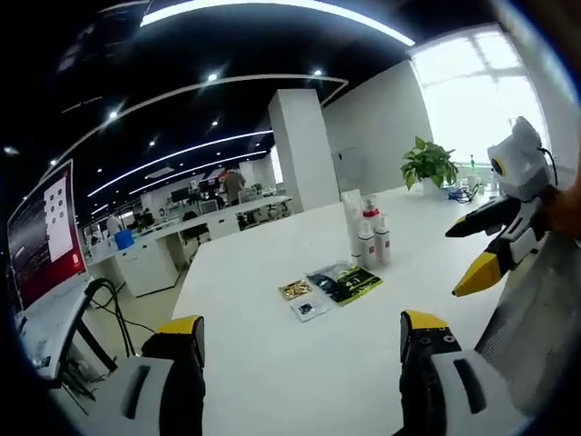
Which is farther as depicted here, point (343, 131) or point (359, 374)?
point (343, 131)

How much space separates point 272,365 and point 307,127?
3.10m

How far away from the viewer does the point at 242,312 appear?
1.183 ft

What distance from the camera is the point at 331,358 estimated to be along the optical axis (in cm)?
22.0

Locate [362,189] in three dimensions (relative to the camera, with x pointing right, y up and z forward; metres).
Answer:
(1.155, 0.742, 3.336)

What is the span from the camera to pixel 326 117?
11.645 ft

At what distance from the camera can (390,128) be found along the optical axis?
2.38 metres

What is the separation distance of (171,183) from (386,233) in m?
6.23

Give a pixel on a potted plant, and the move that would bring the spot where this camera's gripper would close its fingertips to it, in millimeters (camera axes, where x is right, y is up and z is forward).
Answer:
(428, 166), offset (743, 412, 750)

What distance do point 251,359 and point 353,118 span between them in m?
3.64

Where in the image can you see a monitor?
(41, 236)

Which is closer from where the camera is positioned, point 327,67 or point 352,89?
point 327,67

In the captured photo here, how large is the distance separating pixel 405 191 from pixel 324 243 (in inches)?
40.63

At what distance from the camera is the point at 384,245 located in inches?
16.12

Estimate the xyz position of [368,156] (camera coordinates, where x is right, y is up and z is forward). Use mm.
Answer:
(1176, 1257, 2984)

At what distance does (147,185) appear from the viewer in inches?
177.50

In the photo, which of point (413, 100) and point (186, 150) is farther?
point (186, 150)

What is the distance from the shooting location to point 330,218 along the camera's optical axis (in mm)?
965

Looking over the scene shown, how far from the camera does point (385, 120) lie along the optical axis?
94.52 inches
